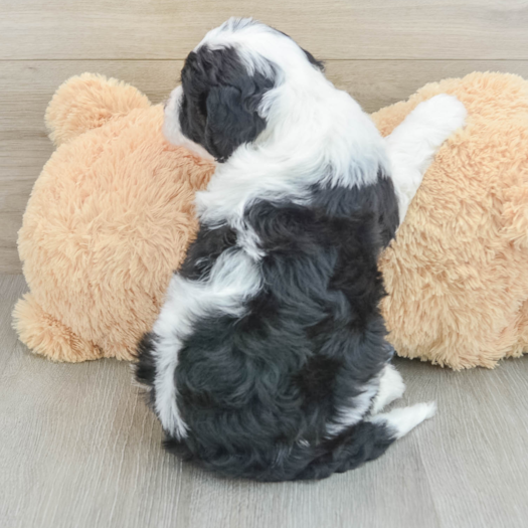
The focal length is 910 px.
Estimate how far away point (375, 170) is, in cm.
59.7
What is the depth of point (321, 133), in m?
0.58
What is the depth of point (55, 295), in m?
0.71
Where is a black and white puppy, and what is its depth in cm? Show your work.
Pixel: (285, 264)
Endpoints: (273, 477), (293, 42)
Size in pixels = √((293 − 273)² + (477 − 42)²) = 435 px
True size ≈ 27.7 cm
Distance from the camera = focal length × true size ÷ size in pixels = 910 × 27.7 ÷ 435 = 57.9 cm
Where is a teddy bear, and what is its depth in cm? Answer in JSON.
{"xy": [435, 264], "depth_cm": 66.0}
